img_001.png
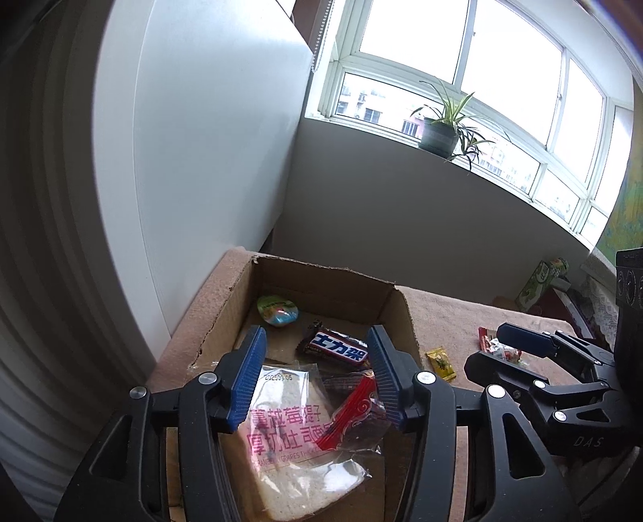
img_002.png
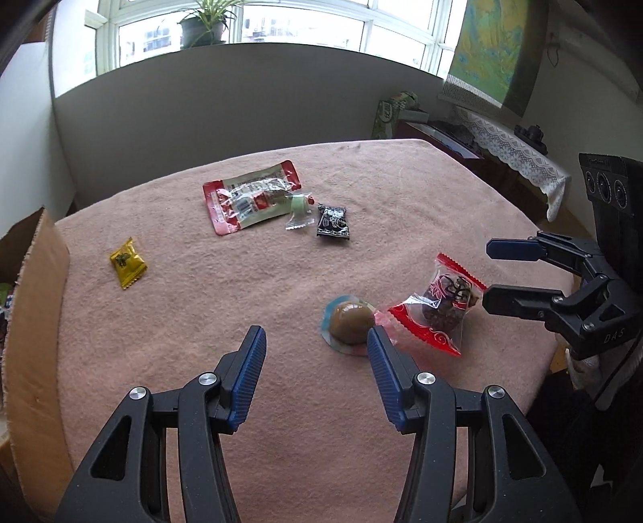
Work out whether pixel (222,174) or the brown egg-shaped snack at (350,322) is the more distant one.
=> pixel (222,174)
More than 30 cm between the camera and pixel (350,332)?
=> nope
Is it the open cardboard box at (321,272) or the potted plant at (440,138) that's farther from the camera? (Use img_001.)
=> potted plant
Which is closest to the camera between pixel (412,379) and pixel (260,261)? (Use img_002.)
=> pixel (412,379)
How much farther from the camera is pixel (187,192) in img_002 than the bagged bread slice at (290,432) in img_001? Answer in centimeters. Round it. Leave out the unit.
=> 11
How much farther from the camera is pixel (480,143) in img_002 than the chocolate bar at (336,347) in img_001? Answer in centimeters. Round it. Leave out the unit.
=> 69
